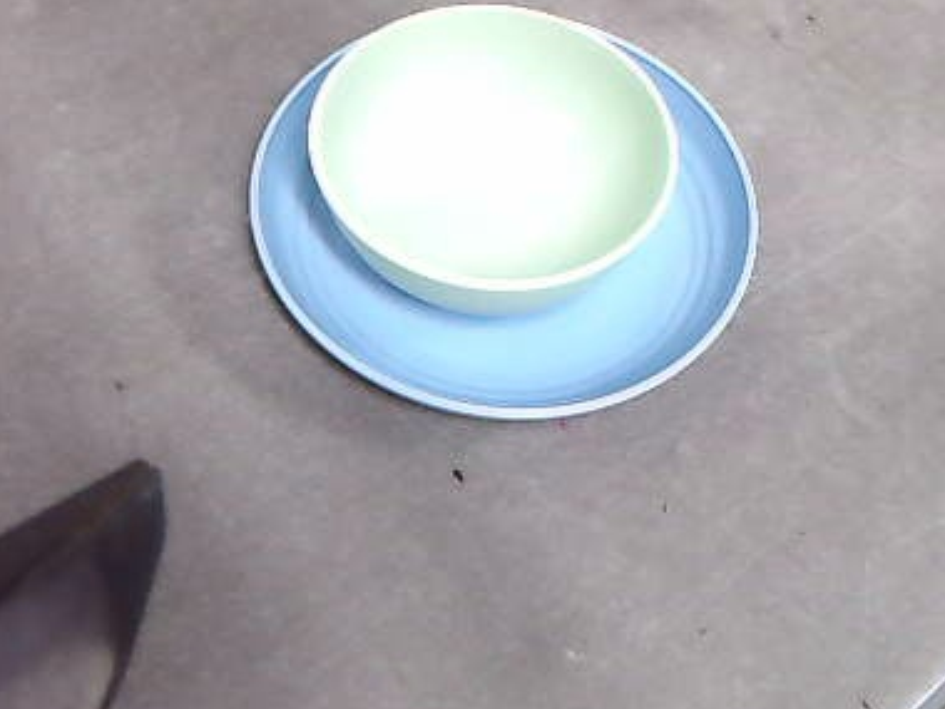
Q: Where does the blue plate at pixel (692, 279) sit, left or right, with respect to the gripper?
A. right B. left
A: A
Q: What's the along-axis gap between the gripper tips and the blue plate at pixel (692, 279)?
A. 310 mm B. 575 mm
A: A
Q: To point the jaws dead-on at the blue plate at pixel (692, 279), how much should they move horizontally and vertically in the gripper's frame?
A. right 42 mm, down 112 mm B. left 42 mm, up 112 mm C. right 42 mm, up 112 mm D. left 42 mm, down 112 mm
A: A
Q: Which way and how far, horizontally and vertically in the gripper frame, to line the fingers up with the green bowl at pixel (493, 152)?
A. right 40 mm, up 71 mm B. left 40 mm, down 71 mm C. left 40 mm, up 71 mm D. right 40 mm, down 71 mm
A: B
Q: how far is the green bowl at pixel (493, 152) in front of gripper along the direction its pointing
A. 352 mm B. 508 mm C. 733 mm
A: A
